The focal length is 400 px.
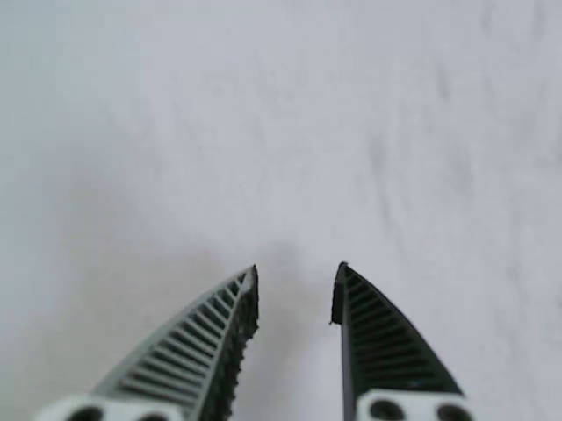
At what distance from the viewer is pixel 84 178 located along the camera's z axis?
16.1 centimetres

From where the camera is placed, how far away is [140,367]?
89 mm

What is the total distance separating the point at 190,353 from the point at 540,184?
131mm

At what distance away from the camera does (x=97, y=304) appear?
5.93 inches

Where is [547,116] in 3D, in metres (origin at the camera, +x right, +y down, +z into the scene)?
(0.101, -0.033, 0.147)

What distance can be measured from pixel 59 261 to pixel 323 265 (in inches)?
4.00

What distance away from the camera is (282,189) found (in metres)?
0.151

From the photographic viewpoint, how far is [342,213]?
14.7 cm

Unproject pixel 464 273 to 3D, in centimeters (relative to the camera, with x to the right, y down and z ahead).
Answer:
(6.6, 2.3, 13.8)

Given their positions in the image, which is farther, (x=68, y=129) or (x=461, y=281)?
(x=68, y=129)

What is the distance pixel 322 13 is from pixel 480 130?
0.078 meters

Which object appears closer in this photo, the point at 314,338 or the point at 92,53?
the point at 314,338

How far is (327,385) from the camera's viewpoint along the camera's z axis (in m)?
0.136

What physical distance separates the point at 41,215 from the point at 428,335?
0.152 metres

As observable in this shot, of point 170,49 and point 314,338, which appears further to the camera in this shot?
point 170,49

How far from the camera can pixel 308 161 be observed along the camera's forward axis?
0.501 ft

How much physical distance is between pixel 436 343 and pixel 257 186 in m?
0.083

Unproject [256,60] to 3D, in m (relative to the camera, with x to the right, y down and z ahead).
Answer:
(-0.006, -0.060, 0.164)

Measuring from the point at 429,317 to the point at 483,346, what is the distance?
1.9 cm

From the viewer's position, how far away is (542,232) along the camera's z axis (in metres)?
0.138

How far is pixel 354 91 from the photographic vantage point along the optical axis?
6.18 inches
